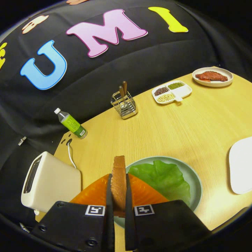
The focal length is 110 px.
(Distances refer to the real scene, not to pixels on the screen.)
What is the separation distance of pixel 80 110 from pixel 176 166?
0.660 meters

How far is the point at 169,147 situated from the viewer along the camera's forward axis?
10.74 inches

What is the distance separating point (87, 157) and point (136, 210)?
1.256 ft

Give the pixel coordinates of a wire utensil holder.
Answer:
(124, 105)

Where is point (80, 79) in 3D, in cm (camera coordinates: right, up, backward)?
(-25.0, 30.2, -55.0)

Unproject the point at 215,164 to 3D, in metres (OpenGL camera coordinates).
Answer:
(0.191, -0.089, -0.173)

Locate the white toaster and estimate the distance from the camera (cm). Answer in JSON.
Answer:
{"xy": [51, 181], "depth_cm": 19.9}

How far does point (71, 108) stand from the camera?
673mm

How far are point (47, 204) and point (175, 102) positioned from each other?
519 millimetres

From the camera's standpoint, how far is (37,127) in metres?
0.736

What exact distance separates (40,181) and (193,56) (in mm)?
914

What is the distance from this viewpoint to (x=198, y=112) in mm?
301

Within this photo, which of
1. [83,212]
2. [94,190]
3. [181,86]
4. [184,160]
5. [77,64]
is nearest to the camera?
[83,212]

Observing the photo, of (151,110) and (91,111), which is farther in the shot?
(91,111)

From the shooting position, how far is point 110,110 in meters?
0.630

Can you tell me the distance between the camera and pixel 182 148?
24.9 centimetres

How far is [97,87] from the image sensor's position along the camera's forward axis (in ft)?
1.956

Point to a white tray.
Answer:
(250, 163)

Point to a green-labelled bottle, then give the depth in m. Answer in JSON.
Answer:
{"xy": [72, 124], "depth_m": 0.516}

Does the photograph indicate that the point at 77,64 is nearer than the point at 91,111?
Yes

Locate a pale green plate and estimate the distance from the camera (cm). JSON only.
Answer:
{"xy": [196, 181], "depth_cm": 16.0}

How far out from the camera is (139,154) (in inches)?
11.93
